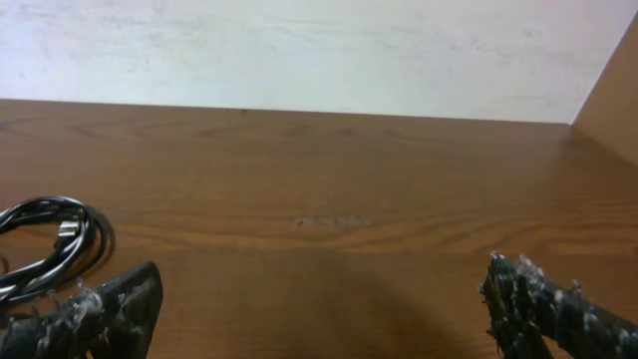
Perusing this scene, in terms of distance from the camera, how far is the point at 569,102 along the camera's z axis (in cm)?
60.1

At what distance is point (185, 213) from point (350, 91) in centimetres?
36.4

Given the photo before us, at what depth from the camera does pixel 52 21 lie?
50.7cm

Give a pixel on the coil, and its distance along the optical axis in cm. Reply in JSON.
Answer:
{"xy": [45, 244], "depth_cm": 30.0}

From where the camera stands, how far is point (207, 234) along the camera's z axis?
0.324 m

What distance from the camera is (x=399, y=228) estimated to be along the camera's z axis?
0.348 meters

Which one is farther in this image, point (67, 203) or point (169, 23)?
point (169, 23)

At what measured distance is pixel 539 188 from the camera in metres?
0.427

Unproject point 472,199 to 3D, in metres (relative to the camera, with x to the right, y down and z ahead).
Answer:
(0.193, 0.027, 0.400)

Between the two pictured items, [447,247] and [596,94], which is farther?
[596,94]

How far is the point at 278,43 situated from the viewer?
20.95 inches

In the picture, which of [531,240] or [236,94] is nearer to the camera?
[531,240]

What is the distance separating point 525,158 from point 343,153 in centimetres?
28.6

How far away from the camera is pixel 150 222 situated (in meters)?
0.334

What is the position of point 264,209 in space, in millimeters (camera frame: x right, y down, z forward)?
(-57, 35, 361)

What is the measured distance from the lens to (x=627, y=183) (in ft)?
1.478

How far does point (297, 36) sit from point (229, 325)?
1.461 ft

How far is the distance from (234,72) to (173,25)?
0.115 metres
